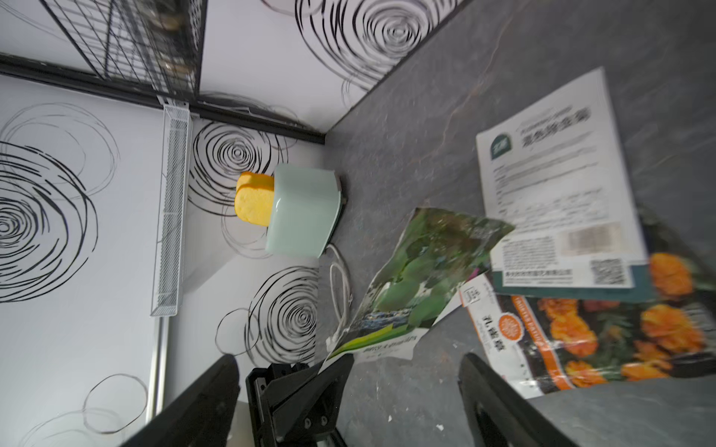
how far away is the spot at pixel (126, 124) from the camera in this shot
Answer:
Around 61.2 centimeters.
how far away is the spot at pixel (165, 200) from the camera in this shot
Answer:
Around 61.4 centimeters.
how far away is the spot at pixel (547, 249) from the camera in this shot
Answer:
Around 22.9 centimeters.
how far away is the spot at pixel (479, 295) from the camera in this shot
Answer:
Around 28.4 centimeters.
